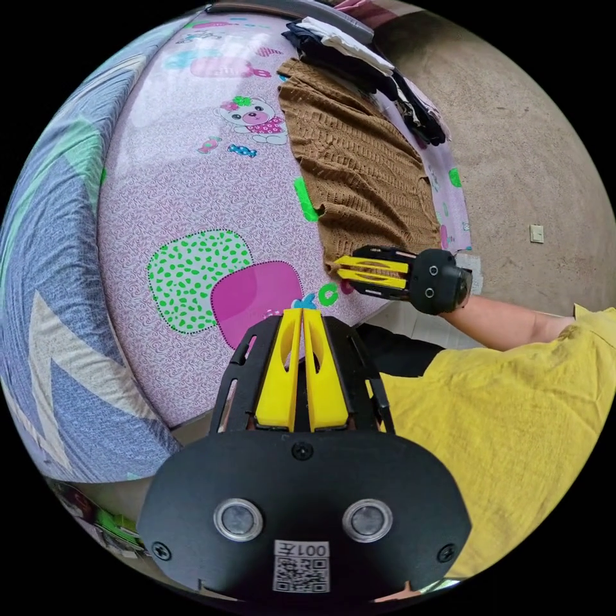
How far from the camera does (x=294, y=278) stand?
0.928 ft

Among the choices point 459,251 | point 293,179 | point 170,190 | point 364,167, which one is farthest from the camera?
point 459,251

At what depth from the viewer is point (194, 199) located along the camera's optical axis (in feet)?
0.595

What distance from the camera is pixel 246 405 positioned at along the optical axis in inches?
2.52

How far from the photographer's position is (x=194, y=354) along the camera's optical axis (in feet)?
0.687

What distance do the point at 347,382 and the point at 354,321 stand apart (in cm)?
30.8

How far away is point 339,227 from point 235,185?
19.0 cm

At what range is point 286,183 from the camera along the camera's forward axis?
251mm

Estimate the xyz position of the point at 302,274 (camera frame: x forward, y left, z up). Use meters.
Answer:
(0.290, 0.013, 0.062)

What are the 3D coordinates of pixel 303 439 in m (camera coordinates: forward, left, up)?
(0.050, 0.002, -0.040)

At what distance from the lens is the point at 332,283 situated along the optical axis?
1.074 ft

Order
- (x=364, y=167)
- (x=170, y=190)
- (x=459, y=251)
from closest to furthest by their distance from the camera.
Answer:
(x=170, y=190) → (x=364, y=167) → (x=459, y=251)

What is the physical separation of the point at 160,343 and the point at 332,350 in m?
0.223

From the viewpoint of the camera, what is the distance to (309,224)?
285 millimetres

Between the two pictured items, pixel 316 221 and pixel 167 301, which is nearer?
pixel 167 301

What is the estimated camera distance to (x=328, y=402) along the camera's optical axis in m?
0.068

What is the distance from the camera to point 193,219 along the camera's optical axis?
0.613 feet

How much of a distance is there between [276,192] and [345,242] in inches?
5.98

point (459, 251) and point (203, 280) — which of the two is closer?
point (203, 280)

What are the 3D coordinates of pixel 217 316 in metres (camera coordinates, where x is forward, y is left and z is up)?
(0.223, 0.124, -0.005)

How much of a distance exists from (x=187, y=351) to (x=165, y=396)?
0.256 feet

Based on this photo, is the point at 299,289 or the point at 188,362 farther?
the point at 299,289

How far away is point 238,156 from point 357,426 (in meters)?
0.338
